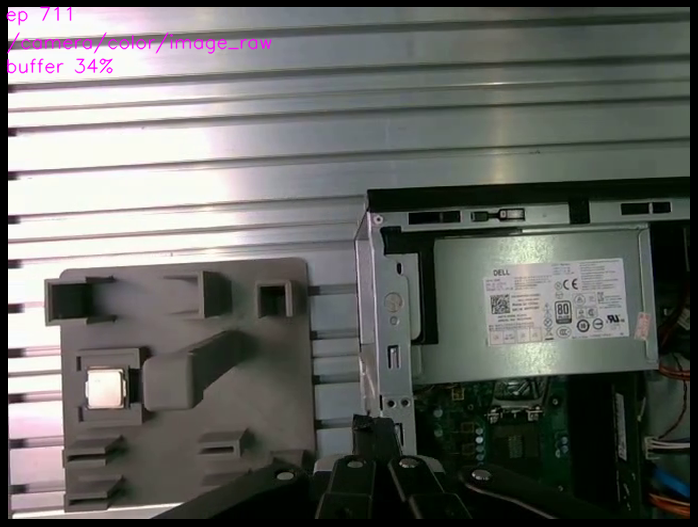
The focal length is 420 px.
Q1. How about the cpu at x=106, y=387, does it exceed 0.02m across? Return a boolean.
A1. True

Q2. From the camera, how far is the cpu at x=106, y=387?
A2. Roughly 0.354m

